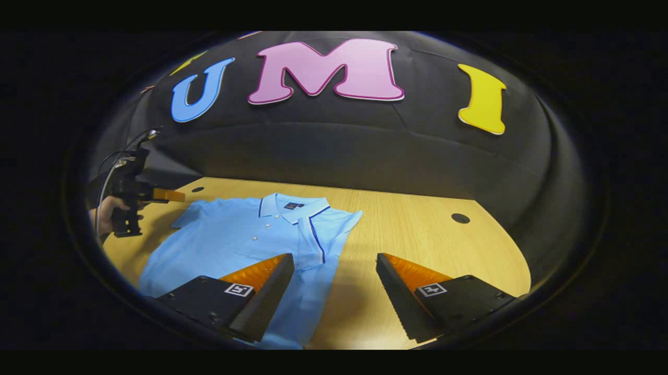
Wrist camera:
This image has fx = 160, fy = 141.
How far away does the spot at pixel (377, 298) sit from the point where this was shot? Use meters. around 0.172 meters
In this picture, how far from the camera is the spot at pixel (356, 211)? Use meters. around 0.361 meters
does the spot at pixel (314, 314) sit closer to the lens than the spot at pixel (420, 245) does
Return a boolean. true
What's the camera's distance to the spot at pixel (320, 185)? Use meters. around 0.517 meters
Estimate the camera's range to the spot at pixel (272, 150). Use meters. around 0.436 meters
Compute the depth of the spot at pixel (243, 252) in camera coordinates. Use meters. around 0.239 meters
